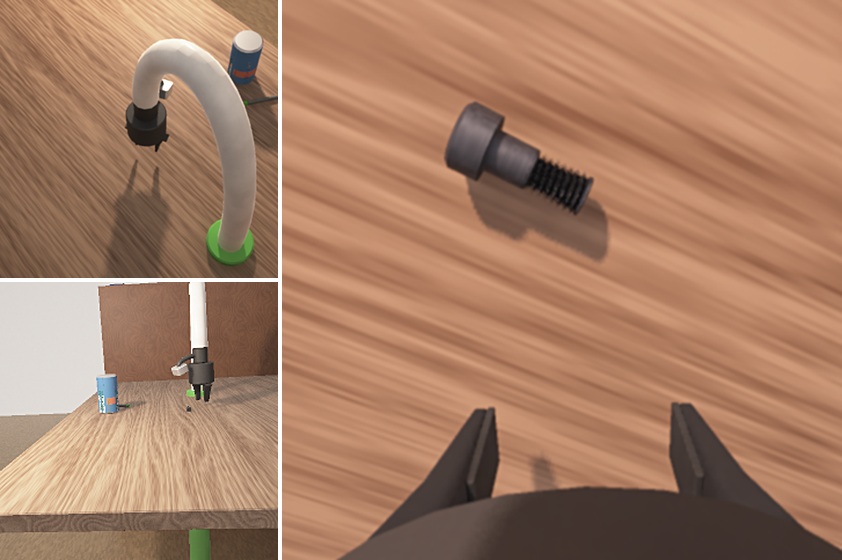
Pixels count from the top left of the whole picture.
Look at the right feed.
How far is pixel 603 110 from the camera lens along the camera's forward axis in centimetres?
11.0

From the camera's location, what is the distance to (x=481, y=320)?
13.0 cm

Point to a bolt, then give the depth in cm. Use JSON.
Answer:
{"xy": [510, 158], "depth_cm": 10.2}

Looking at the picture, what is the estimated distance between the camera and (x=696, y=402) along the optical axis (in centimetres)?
13.8

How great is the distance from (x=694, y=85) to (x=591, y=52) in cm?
2.4

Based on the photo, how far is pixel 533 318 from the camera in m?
0.130

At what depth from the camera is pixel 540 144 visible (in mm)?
113

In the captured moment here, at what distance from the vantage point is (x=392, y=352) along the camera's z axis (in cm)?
13.5

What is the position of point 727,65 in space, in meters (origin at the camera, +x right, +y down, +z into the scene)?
(0.037, -0.048, 0.105)

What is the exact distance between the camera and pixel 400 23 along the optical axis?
0.345 feet

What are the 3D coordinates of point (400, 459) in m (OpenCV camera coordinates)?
(-0.049, 0.055, 0.148)

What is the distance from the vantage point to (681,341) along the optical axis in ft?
0.429

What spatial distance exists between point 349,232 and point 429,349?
37 millimetres

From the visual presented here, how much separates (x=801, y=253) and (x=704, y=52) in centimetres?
5.5
